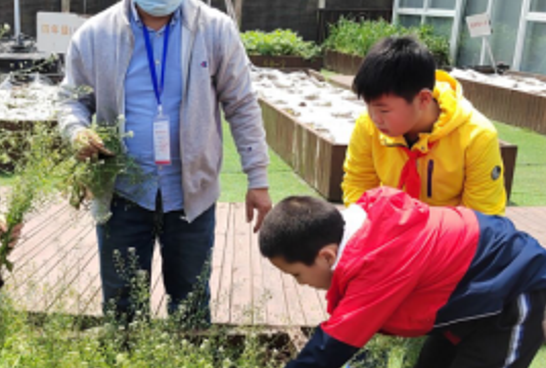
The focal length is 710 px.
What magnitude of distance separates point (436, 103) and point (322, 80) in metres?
7.51

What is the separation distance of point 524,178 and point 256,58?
6880 millimetres

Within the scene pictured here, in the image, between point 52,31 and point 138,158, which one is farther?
point 52,31

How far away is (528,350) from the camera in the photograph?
2.11 metres

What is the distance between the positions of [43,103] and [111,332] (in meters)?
3.11

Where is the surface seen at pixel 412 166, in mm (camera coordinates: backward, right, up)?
(-2669, 486, 61)

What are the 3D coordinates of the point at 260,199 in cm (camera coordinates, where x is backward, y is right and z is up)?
(-266, -5, -6)

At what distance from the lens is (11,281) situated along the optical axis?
2302 mm

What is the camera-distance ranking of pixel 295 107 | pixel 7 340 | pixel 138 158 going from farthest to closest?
pixel 295 107 > pixel 138 158 > pixel 7 340

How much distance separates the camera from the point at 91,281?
3284 mm

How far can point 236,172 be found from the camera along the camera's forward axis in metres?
6.44

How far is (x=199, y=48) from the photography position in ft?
8.45

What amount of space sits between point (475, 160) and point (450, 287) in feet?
2.36

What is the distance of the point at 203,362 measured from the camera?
193 cm

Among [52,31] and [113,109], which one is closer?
[113,109]

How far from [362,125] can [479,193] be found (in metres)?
0.49

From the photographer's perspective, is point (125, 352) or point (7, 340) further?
point (125, 352)

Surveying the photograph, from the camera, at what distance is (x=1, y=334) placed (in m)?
1.93

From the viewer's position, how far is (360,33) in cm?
1363

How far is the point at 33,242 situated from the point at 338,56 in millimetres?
10445

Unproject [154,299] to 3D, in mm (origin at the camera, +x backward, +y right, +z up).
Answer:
(-3500, -595, -578)

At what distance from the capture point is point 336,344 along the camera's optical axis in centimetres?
188

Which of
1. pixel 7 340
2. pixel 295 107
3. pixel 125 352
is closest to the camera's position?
pixel 7 340
